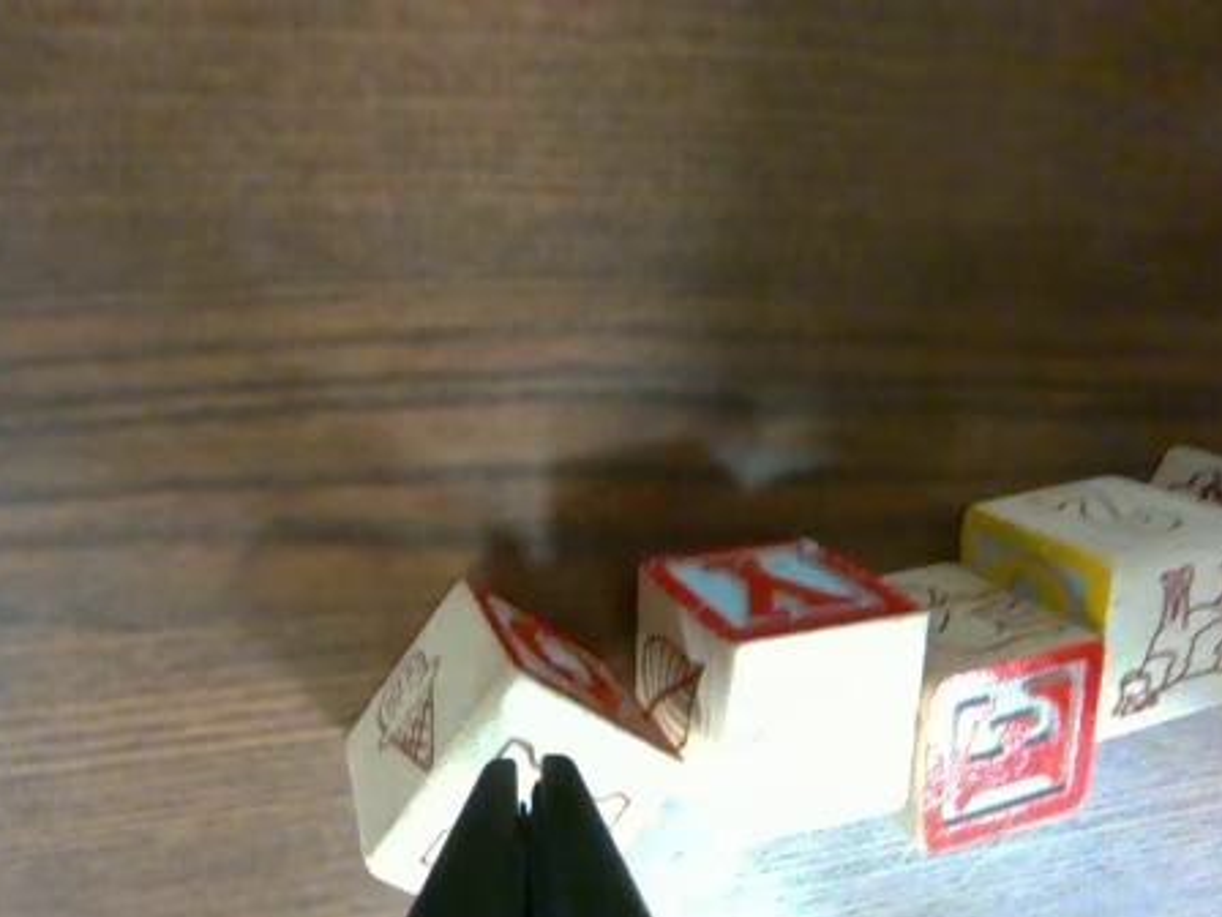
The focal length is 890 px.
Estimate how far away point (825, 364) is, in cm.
13.6
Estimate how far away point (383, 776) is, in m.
0.11
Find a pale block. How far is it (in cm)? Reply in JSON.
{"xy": [1016, 659], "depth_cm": 12.3}
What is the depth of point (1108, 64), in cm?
13.5
